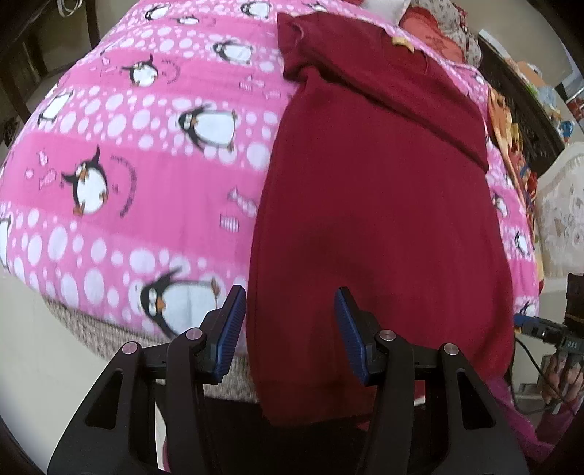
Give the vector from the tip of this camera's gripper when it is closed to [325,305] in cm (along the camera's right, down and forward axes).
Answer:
(2.4, 0.8, 1.1)

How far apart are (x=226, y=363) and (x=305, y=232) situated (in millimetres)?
98

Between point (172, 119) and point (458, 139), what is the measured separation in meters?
0.36

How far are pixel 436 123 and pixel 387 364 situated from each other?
0.31 m

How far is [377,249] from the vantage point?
163 millimetres

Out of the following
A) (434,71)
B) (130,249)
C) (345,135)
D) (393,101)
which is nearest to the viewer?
(130,249)

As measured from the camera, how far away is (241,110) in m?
0.17

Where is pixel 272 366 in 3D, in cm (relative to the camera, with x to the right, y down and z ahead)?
(-1.1, 8.0, 12.6)

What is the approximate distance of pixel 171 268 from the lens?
0.419ft

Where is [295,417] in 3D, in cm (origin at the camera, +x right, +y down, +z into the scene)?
(0.5, 12.5, 12.2)

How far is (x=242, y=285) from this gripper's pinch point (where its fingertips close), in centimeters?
3.2

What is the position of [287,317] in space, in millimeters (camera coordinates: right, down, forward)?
(-1, 49, 135)

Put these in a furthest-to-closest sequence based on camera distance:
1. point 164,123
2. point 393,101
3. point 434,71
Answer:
point 434,71 → point 393,101 → point 164,123

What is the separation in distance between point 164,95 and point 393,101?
0.830 ft

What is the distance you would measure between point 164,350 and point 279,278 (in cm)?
8.2

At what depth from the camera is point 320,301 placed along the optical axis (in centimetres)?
14.2

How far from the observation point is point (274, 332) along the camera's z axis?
131 mm

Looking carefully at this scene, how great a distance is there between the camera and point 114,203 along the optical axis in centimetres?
12.2

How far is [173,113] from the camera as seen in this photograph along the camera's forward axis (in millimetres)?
154

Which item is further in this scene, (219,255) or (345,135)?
(345,135)

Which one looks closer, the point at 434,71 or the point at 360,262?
the point at 360,262

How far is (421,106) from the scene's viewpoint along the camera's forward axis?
0.751ft

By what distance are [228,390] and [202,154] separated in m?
0.17

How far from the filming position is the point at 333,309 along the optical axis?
143 millimetres

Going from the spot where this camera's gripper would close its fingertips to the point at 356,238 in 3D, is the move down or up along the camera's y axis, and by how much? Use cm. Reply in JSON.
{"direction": "up", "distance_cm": 3.5}

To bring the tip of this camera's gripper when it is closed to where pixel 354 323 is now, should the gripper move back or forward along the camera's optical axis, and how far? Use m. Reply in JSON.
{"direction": "back", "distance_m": 0.044}
